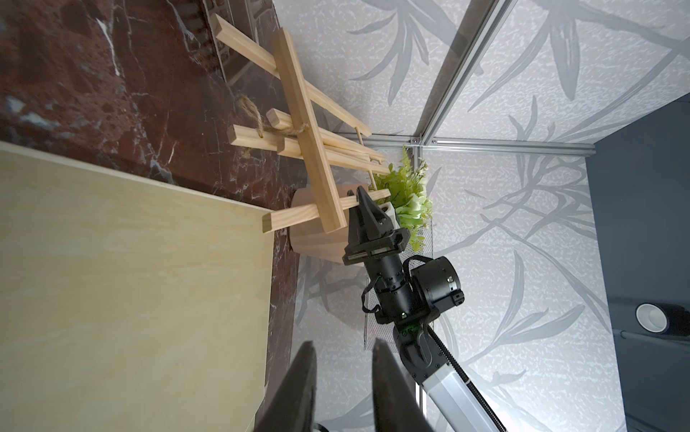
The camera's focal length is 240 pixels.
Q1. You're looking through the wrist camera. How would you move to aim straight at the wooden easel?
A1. 0.9 in to the left, then 1.1 in up.

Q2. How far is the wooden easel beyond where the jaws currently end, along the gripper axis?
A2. 8.2 in.

